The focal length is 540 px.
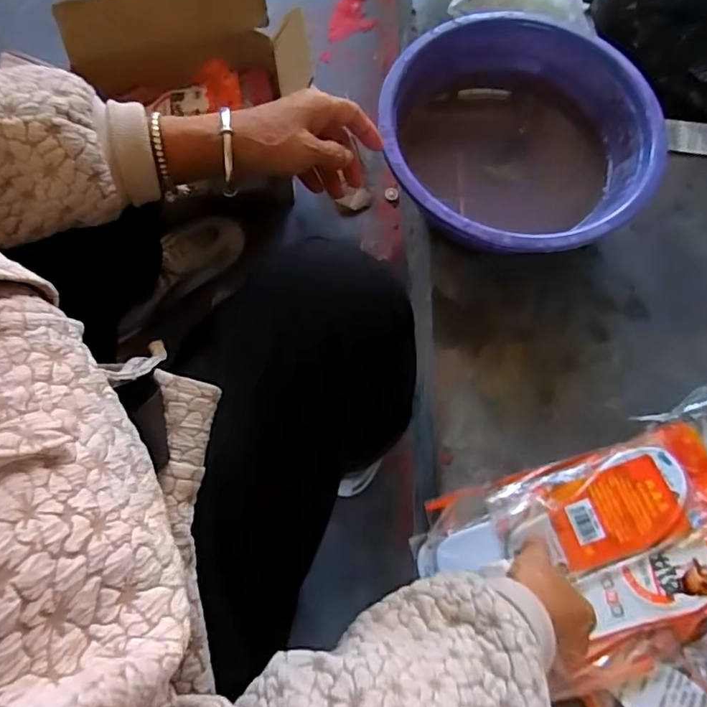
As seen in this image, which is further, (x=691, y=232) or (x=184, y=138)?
(x=691, y=232)

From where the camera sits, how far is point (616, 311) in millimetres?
614

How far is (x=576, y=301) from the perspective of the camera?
609 millimetres

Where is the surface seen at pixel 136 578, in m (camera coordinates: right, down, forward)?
(-0.076, 0.074, 0.204)

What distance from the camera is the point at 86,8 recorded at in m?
0.639

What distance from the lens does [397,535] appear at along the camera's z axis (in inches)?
27.29

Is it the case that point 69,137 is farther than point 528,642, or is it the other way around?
point 528,642

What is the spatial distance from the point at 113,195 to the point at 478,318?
404 millimetres

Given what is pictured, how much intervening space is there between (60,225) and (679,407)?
1.953 feet

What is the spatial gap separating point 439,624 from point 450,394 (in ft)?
0.807

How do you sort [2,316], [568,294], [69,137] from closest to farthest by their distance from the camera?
[2,316], [69,137], [568,294]

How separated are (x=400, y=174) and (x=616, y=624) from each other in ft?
1.455

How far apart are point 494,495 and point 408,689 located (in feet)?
0.845

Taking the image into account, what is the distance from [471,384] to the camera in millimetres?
587

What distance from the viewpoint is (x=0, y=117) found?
0.882ft

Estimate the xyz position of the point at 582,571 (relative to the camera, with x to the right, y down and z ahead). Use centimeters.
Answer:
(20.1, 18.1, 53.2)

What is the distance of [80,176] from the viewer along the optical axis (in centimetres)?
29.8

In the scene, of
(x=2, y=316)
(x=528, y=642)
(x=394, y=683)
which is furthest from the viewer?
(x=528, y=642)

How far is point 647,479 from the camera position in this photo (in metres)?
0.549

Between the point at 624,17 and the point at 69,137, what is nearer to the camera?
the point at 69,137

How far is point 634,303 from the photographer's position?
2.024 ft

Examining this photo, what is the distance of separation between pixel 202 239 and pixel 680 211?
0.609 metres

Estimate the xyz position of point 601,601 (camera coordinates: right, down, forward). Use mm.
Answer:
(214, 203, 528)
